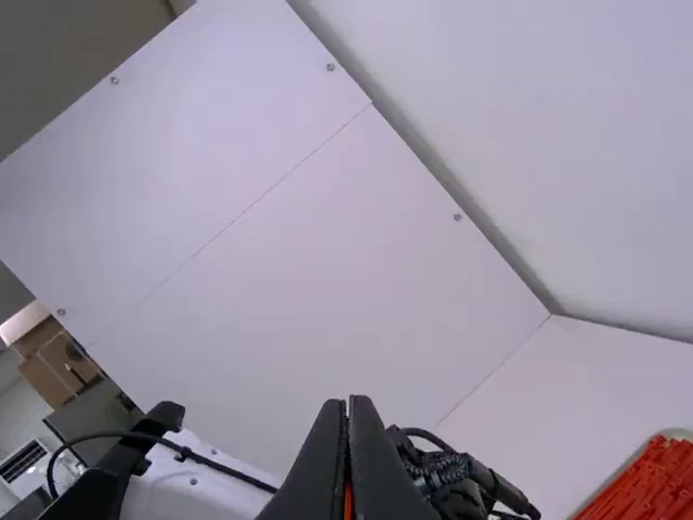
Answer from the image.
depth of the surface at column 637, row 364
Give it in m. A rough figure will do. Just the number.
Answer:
0.64
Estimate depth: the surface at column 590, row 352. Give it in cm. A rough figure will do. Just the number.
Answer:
74
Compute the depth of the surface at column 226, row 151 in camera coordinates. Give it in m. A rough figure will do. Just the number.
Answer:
0.86
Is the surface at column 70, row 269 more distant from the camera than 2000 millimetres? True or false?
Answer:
false
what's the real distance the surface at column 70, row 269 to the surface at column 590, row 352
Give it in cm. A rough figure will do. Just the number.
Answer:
99
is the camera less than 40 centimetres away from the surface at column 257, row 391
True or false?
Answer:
false
